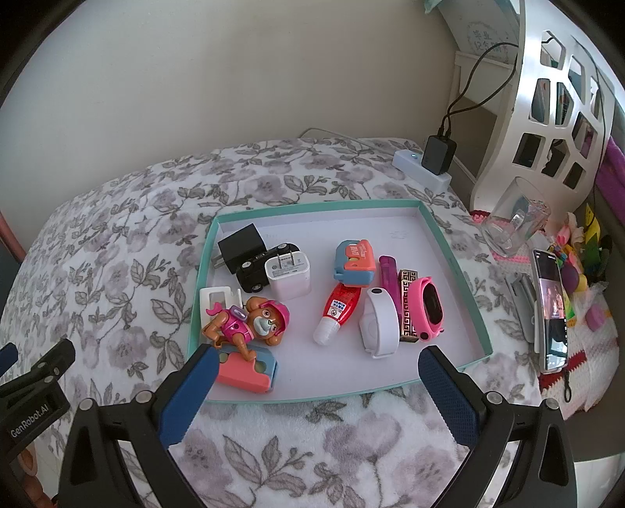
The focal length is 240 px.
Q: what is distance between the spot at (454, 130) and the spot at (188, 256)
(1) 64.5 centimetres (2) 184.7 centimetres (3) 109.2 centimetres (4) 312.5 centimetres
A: 1
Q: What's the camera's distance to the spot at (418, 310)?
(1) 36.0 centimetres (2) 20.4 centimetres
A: 2
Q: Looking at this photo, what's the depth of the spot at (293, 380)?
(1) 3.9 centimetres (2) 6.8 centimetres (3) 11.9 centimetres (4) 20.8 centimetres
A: 4
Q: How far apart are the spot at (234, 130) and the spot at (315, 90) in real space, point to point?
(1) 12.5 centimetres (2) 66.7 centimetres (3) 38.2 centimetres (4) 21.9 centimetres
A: 4
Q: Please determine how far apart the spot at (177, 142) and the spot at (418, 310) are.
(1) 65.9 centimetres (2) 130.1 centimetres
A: 1
